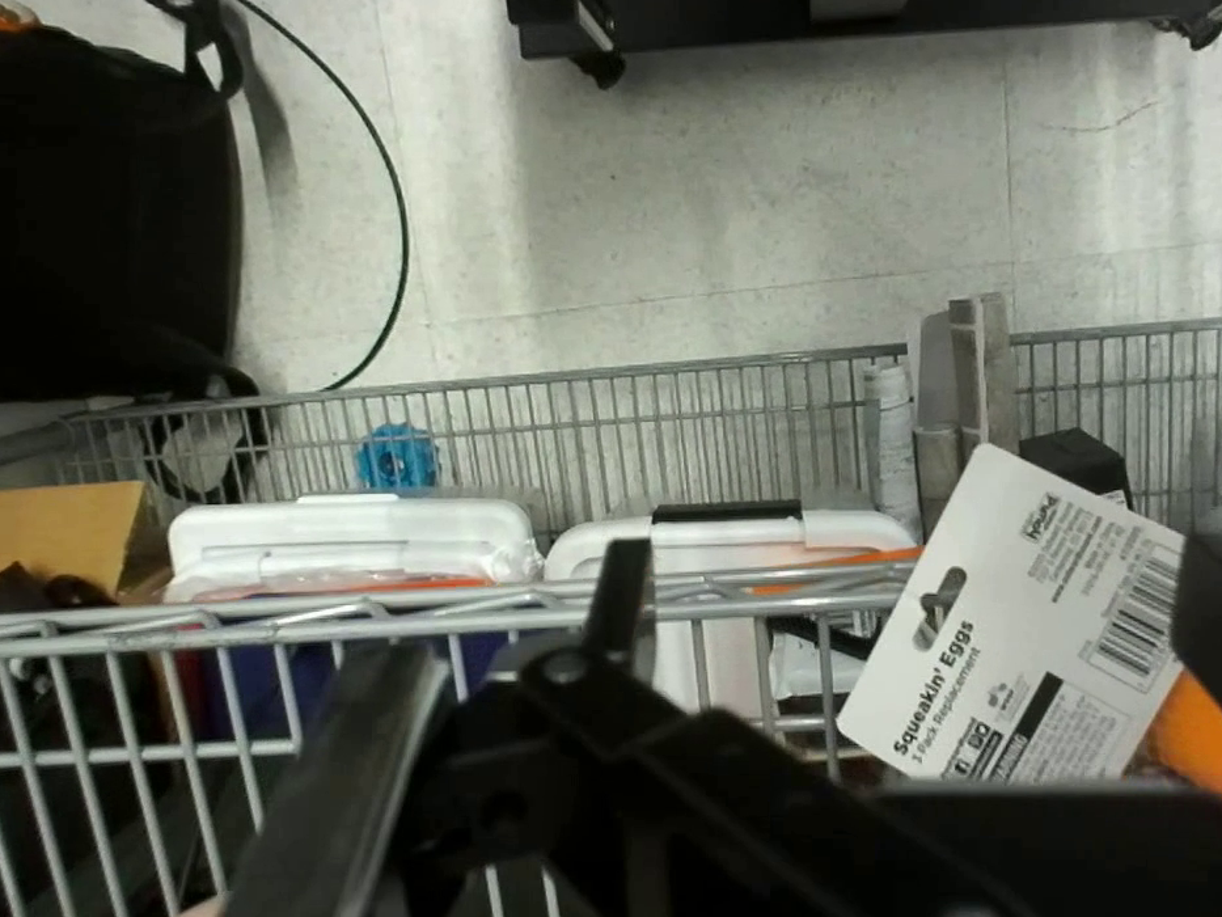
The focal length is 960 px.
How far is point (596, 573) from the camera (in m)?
0.719
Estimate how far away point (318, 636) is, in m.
0.309
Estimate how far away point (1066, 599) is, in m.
0.267
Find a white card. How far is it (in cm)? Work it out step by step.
Location: (1011, 630)
Endpoints: (907, 584), (1157, 712)
Size in the image = sqrt((1157 - 907)**2 + (712 - 584)**2) = 281 px
True size ~ 7.5 cm
Depth = focal length * true size / size in the image = 960 * 7.5 / 281 = 25.6 cm
